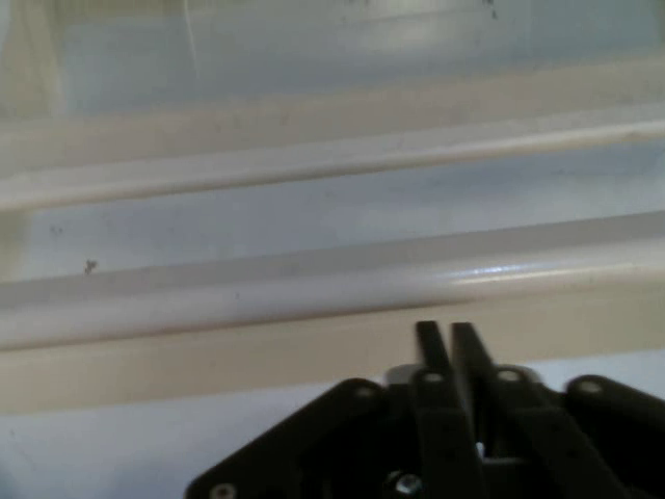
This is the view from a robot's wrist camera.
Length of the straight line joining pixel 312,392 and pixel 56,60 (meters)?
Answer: 0.250 meters
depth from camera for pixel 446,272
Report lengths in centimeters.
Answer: 18.2 centimeters
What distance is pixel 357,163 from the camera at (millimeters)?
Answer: 161 millimeters
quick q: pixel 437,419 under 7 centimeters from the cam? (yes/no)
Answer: no
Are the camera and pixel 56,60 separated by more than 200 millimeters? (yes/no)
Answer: yes
